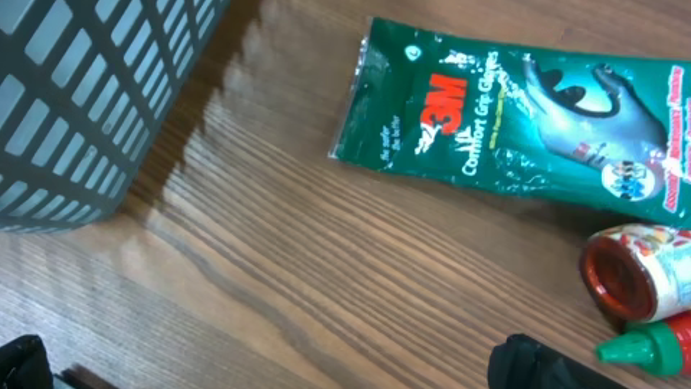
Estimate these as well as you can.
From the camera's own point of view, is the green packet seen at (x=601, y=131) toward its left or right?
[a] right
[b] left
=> [a] right
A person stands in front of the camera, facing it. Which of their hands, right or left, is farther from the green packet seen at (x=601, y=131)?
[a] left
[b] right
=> [b] right
